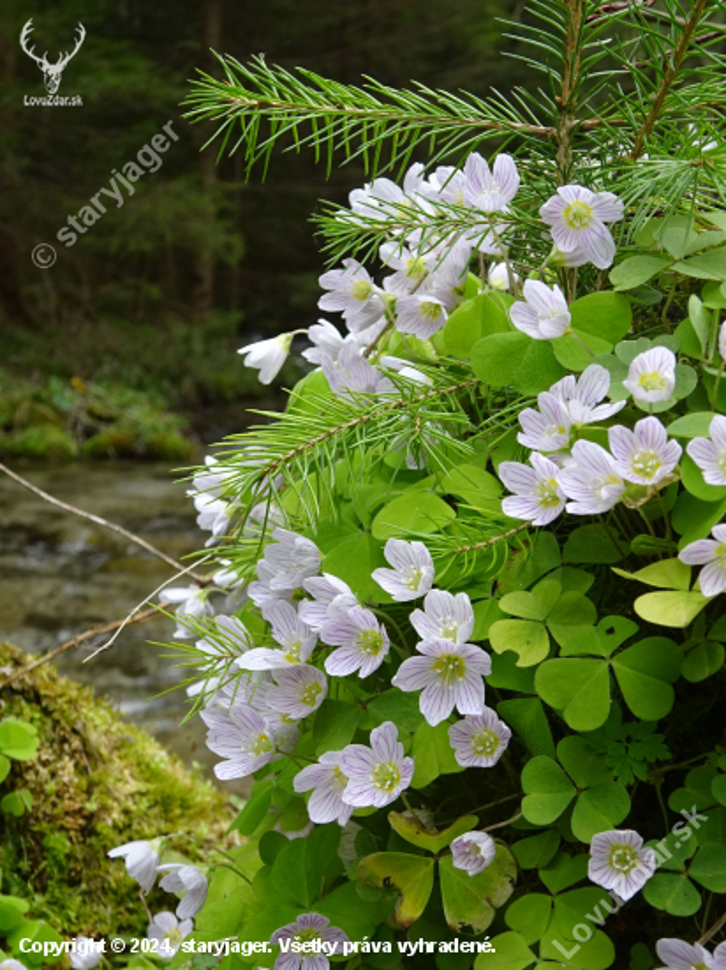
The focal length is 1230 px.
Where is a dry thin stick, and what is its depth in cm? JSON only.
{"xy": [138, 609], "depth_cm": 34.2}
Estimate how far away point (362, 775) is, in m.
0.269
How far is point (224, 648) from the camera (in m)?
0.301
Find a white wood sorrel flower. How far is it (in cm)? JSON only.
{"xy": [446, 678], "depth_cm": 26.3}
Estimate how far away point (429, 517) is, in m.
0.277
